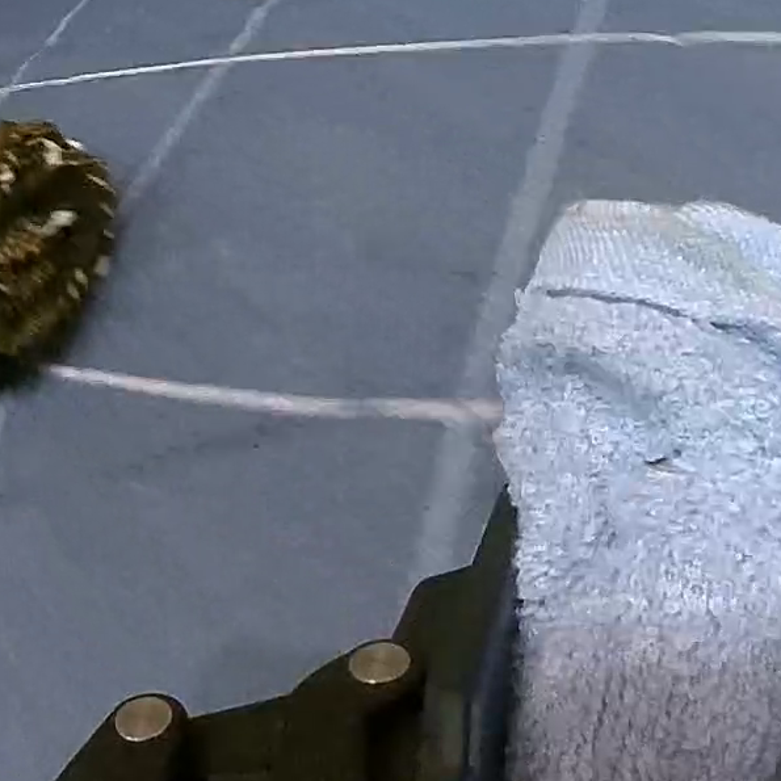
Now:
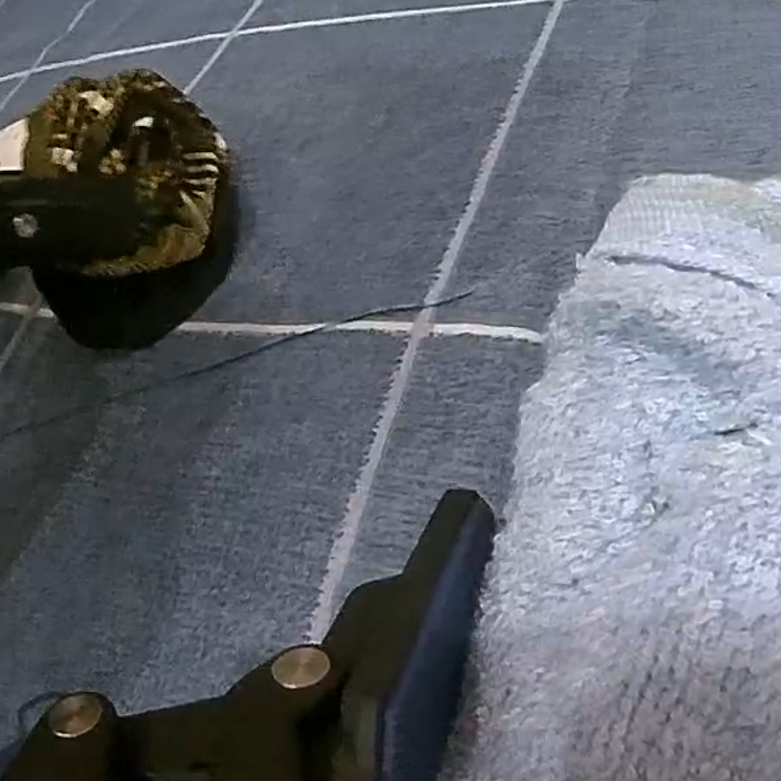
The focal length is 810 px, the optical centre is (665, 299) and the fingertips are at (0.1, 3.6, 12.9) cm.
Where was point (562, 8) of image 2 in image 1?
[577, 48]
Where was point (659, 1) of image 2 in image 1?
[679, 45]
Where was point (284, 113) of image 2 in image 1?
[285, 151]
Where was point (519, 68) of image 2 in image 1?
[536, 114]
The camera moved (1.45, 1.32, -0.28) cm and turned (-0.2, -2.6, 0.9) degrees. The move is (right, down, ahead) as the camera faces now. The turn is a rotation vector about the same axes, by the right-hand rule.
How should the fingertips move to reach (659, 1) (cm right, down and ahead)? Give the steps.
In image 1: (679, 45)
Lens distortion: small
With the camera's turn undone = (679, 45) rotated by (0.2, 2.6, -0.9) degrees = (712, 41)
Shift in x = 712 − 659 = 53 px
Pixels from centre = 712 − 665 = 47 px
Depth = (focal length × move right − pixels from centre × move ahead) / shift = (810 × 1.45 − 47 × (-0.28)) / 53 = (1174.5 − (-13.16)) / 53 = 1187.66 / 53 = 22.4 cm
Right of the camera ≈ -0.2 cm
Down from the camera ≈ -8.6 cm
Offset = (right, down, depth) − fingertips = (-0.2, -8.6, 22.4) − (0.1, 3.6, 12.9) = (-0.3, -12.2, 9.5) cm
Between the fingers? no
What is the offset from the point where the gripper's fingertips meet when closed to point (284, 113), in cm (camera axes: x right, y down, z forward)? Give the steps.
In image 1: (285, 151)
Lens distortion: too large to triangulate
Depth ≈ 20.9 cm
Right of the camera ≈ -10.9 cm
Down from the camera ≈ -5.3 cm
Offset = (right, down, depth) − fingertips = (-10.9, -5.3, 20.9) − (0.1, 3.6, 12.9) = (-11.0, -8.9, 8.0) cm
Between the fingers? no
